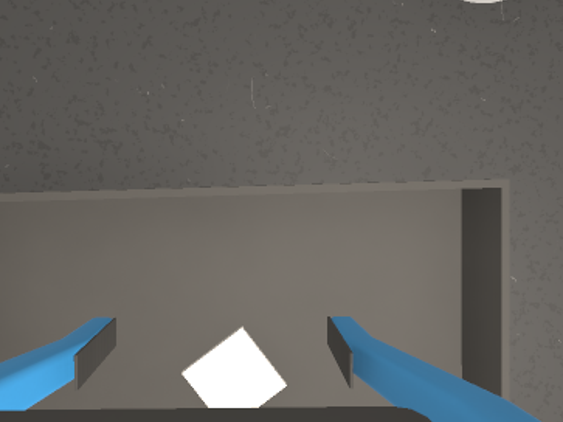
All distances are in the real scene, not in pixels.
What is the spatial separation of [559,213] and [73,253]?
30.6cm

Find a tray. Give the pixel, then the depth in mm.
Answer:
[221,283], 214 mm

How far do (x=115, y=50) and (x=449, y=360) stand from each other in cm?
28.3

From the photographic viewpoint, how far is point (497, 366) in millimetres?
205

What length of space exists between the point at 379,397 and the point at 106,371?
17.1 centimetres

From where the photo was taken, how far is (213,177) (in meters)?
0.212

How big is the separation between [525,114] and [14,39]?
0.316 m

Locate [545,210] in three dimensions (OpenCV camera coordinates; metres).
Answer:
(0.168, -0.001, 0.238)

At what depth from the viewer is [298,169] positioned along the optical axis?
21.7 cm

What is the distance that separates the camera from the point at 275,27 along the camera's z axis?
209 millimetres

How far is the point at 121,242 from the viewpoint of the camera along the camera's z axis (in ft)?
0.672

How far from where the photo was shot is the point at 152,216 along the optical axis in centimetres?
20.6

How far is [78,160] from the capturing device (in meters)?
0.201

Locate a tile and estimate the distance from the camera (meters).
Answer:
(234,374), 0.216 meters

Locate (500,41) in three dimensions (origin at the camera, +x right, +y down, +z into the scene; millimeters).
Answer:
(136, -107, 226)

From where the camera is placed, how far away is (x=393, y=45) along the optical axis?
218mm
